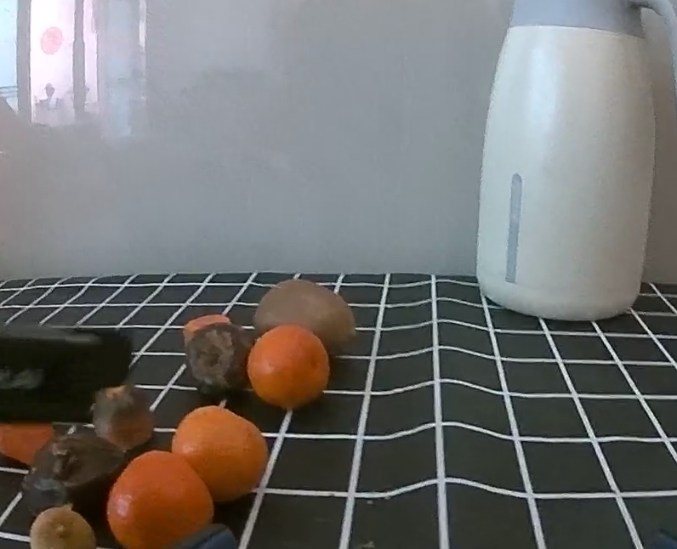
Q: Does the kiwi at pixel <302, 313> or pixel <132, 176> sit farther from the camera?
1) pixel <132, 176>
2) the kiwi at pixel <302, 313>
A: 1) pixel <132, 176>
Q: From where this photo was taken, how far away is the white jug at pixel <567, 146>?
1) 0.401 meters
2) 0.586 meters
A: 1) 0.401 meters
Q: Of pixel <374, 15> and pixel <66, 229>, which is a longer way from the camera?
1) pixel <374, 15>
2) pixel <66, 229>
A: 2) pixel <66, 229>
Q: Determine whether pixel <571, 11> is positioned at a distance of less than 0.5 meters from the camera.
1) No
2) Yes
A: 2) Yes
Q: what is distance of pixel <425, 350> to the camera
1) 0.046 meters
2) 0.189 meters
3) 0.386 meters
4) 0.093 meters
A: 3) 0.386 meters
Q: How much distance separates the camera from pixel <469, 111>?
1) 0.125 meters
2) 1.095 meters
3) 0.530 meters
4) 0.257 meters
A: 3) 0.530 meters
